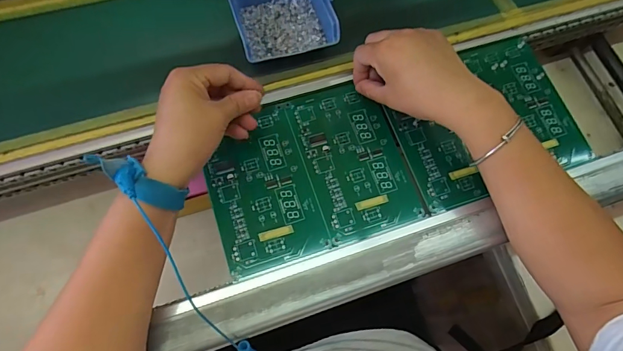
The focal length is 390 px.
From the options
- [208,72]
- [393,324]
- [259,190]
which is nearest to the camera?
[208,72]

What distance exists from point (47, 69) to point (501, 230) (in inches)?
22.71

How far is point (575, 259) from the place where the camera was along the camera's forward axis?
343mm

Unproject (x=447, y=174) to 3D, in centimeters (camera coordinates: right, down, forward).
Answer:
(14.6, -0.1, 42.3)

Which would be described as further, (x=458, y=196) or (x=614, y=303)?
(x=458, y=196)

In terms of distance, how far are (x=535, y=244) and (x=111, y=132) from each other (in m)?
0.43

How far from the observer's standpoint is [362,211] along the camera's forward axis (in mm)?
404

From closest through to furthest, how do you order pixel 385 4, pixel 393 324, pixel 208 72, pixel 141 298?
pixel 141 298, pixel 208 72, pixel 385 4, pixel 393 324

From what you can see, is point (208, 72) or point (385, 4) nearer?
point (208, 72)

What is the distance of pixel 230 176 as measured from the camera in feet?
1.34

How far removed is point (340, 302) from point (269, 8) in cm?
33.8

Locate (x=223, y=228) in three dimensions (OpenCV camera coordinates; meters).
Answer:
(-0.087, 0.053, 0.390)

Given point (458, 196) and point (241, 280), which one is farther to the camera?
point (458, 196)

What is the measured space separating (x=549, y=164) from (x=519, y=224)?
0.06 m

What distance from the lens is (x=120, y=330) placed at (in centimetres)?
29.6

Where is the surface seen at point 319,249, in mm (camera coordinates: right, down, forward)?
(7, 73, 388)

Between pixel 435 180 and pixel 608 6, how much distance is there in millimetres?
381

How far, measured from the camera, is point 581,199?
0.35 meters

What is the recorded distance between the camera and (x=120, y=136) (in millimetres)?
416

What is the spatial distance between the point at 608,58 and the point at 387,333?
53.8 centimetres

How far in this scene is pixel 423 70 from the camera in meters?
0.36

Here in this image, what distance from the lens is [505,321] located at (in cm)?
67.3

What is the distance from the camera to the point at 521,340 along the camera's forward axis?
25.34 inches
